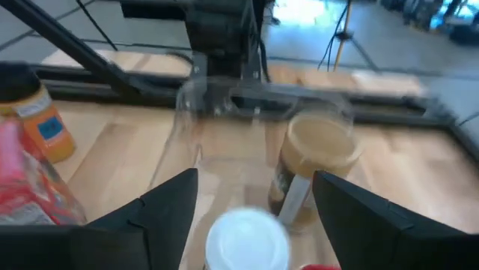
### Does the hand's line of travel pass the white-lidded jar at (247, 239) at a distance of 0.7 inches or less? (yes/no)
no

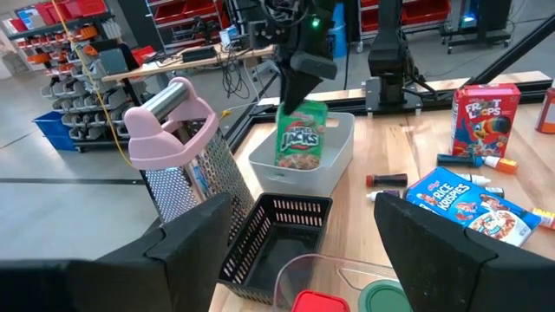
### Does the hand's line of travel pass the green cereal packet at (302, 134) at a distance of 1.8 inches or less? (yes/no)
no

